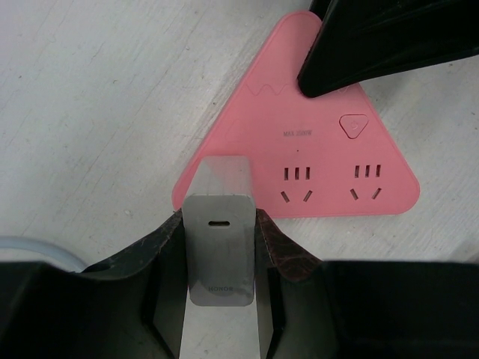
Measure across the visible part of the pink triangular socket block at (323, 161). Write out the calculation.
Actual span ≈ 12.5 cm
Edges: (228, 101), (403, 212)
Span in the image = √((403 - 228)² + (212 - 101)²) = 207 px
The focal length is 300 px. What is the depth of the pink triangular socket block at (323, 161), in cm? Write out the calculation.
Depth = focal length · actual span / span in the image = 300 · 12.5 / 207 = 18.1 cm
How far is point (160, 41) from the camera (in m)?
0.198
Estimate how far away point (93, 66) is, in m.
0.200
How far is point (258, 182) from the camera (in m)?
0.169
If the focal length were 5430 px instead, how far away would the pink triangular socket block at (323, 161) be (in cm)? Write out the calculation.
Depth = focal length · actual span / span in the image = 5430 · 12.5 / 207 = 327.9 cm
